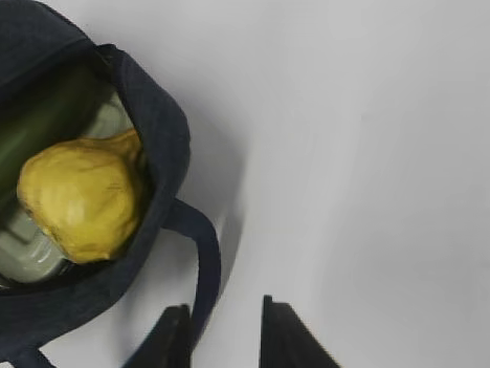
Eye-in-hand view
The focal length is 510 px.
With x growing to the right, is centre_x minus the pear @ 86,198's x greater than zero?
yes
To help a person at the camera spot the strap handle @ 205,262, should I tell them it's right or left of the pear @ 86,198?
right
